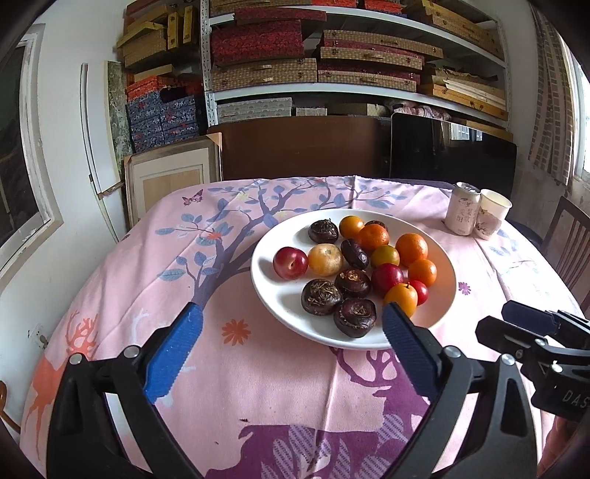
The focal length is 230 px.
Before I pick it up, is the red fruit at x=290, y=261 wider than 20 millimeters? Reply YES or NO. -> YES
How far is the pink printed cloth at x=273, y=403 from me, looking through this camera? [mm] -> about 158 millimeters
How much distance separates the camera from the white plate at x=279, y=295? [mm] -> about 248 millimeters
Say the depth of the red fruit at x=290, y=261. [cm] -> about 25.6 centimeters
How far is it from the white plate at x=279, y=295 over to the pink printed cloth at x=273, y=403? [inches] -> about 4.7 inches
